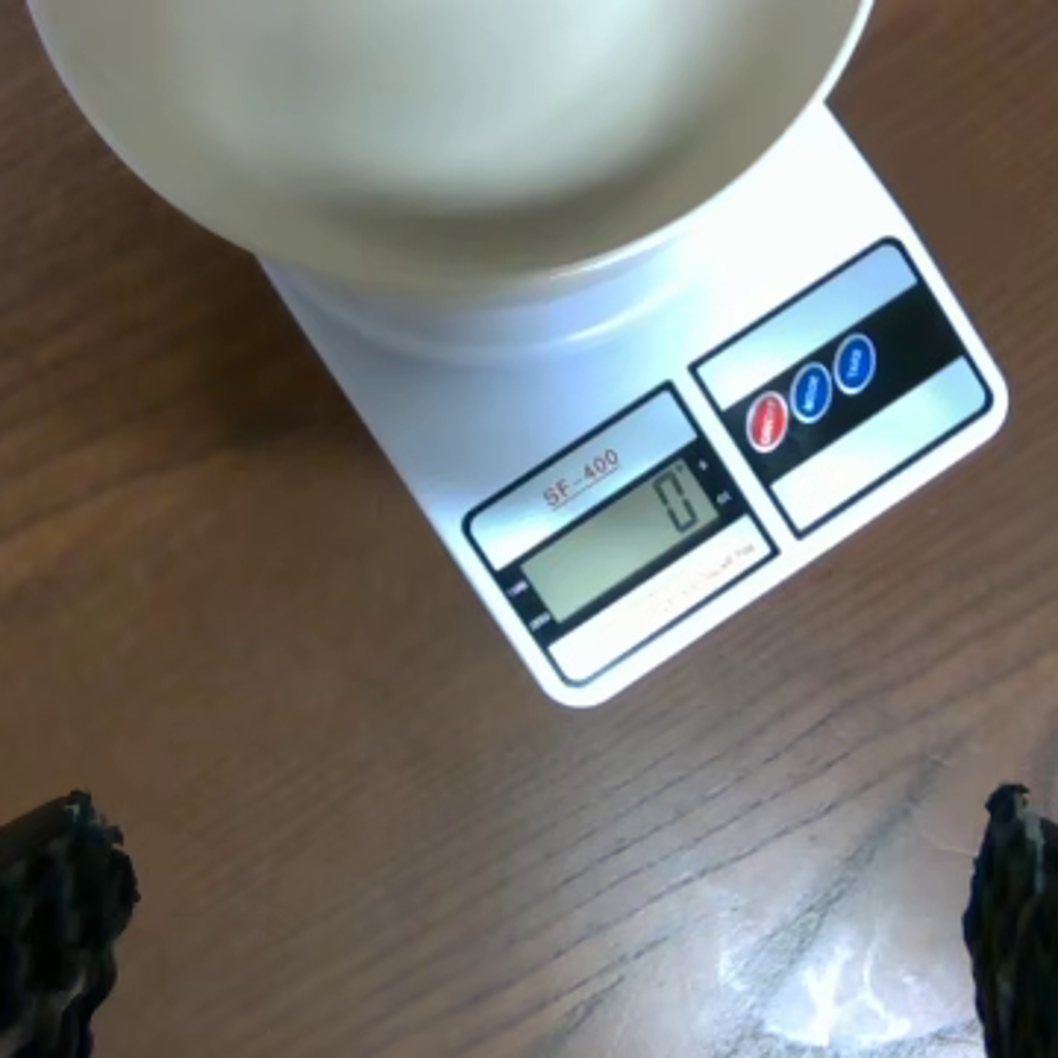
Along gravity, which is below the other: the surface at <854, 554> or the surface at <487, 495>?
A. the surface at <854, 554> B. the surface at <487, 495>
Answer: A
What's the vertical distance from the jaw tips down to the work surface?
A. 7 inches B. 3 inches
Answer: A
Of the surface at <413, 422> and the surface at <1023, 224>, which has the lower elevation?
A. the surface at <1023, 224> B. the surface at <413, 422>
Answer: A
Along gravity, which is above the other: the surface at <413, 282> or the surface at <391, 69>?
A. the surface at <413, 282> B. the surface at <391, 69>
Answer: A
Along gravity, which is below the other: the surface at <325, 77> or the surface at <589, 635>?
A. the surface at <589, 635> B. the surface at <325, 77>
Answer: A
